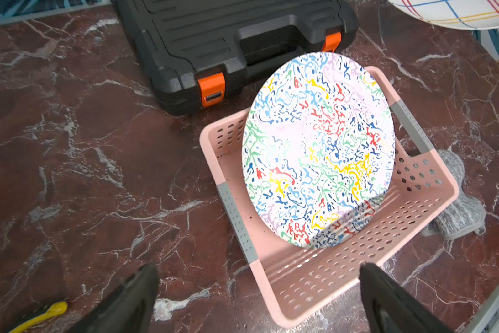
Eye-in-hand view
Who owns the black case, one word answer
Unknown
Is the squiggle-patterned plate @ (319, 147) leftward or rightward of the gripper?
For the squiggle-patterned plate @ (319, 147), it's right.
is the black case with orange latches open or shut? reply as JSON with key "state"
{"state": "shut"}
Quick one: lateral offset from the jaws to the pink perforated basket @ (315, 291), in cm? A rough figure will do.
6 centimetres to the right or so.
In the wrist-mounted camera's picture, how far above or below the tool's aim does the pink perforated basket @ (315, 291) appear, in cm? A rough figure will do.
Nudge it 14 centimetres down.
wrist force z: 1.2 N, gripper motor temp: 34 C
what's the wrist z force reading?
The wrist z force reads 1.2 N.
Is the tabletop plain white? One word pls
No
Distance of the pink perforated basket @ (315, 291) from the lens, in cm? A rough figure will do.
Its depth is about 23 centimetres.
